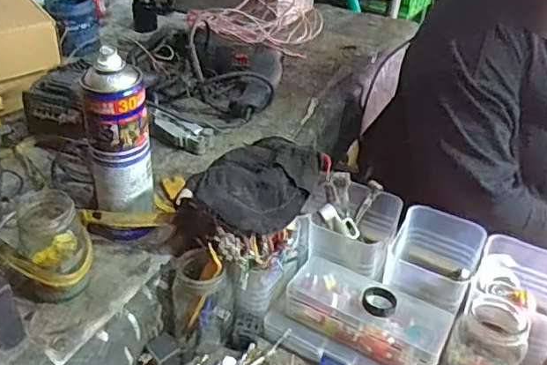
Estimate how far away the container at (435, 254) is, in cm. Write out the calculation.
Edges: (452, 215), (419, 300)
Actual size: about 10.2 cm
Size in the image = sqrt((452 - 419)^2 + (300 - 215)^2) = 91 px
Focal length: about 550 px
Distance = focal length * actual size / size in the image = 550 * 10.2 / 91 = 61.6 cm
